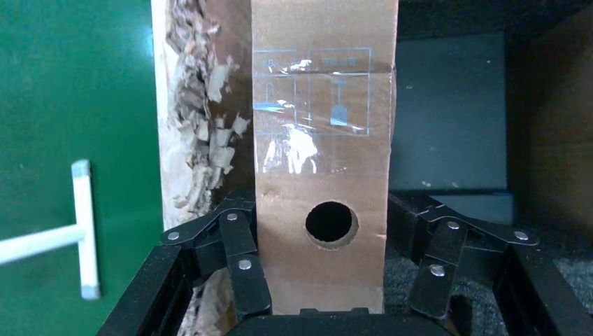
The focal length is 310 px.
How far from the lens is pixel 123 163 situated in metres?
0.38

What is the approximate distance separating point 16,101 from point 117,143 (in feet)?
0.51

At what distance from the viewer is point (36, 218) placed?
16.18 inches

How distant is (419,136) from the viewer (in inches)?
14.18

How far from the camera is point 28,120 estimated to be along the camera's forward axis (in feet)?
1.29

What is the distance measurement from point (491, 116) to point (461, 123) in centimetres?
3.4

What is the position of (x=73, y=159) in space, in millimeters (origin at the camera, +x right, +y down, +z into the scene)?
(-288, -16, 388)

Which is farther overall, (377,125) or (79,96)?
(79,96)

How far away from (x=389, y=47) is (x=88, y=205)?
0.42 metres

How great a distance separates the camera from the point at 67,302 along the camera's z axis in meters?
0.42

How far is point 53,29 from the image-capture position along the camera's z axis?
1.208ft

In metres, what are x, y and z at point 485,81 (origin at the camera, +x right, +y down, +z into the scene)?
(0.212, -0.102, 0.340)

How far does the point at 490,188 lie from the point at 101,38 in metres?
0.49

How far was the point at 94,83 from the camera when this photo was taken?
0.37m

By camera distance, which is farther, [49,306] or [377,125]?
[49,306]

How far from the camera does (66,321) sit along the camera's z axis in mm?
425

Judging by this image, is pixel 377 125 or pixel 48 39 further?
pixel 48 39
